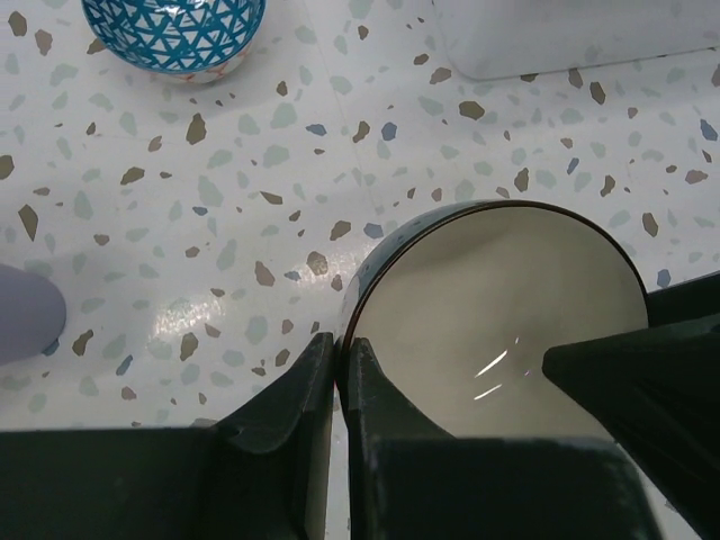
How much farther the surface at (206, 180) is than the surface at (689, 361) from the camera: 21.5 cm.
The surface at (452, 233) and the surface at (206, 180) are 23.4 cm apart.
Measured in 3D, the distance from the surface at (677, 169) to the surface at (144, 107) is 43.5 cm.
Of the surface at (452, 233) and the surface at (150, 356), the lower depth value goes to the surface at (452, 233).
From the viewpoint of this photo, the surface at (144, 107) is 33.1 cm away.
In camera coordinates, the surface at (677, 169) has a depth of 36.6 cm.
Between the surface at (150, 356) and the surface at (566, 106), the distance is 38.1 cm.
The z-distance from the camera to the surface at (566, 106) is 36.3 cm.
